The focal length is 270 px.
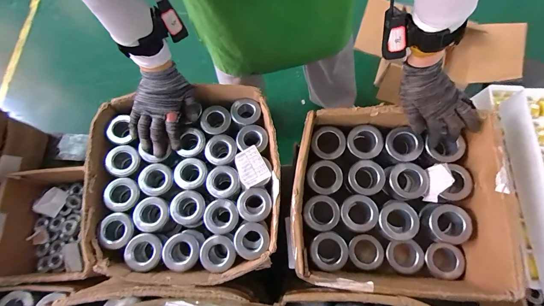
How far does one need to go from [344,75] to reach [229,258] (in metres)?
0.666

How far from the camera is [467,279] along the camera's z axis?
0.503 meters

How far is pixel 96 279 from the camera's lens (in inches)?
29.70

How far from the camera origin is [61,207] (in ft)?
2.876

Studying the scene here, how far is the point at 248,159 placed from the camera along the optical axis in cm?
51.4

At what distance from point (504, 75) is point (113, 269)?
139.3 centimetres

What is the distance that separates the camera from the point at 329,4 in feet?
1.962

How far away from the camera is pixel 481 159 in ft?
1.577

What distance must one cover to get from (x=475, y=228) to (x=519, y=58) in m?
0.916

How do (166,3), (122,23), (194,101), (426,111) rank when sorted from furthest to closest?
1. (194,101)
2. (426,111)
3. (166,3)
4. (122,23)

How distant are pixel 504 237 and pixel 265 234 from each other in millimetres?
385

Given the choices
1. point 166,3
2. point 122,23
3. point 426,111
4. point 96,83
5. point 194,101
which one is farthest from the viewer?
point 96,83

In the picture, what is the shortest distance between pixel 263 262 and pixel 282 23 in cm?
49.9

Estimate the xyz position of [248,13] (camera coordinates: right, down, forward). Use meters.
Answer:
(-0.048, -0.289, 0.554)

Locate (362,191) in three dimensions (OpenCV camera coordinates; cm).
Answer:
(17.7, 7.6, 52.2)

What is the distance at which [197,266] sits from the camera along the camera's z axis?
1.541ft

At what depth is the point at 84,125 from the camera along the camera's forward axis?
147.5 centimetres

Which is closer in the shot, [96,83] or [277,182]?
[277,182]

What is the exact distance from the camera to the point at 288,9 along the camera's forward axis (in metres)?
0.581

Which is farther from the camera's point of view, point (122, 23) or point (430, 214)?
point (430, 214)

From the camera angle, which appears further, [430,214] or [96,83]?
[96,83]

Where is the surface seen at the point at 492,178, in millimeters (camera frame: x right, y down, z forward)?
(370, 43, 449)

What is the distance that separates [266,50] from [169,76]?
0.865 feet
